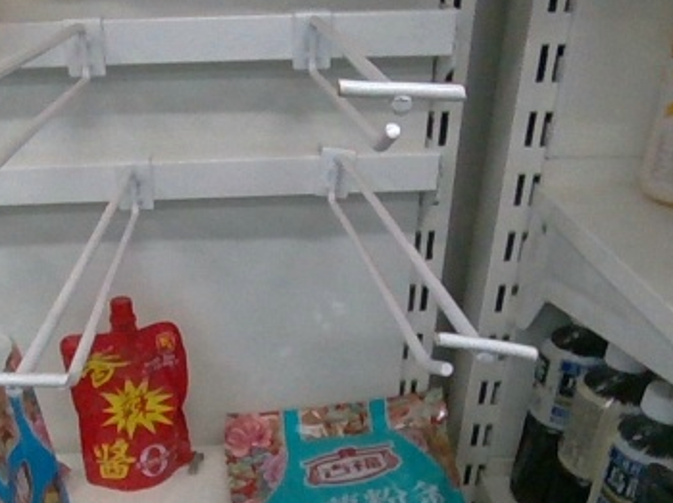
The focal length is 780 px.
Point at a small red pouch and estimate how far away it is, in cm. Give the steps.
Position in the image: (129, 396)
Opposite edges: (72, 395), (185, 389)
Size in the image = √((185 − 72)² + (395 − 389)²) = 113 px
True size ≈ 9.2 cm
Depth = focal length × true size ÷ size in the image = 780 × 9.2 ÷ 113 = 63.5 cm
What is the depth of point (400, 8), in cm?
54.3
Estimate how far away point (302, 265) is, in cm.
64.2
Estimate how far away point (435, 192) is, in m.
0.622
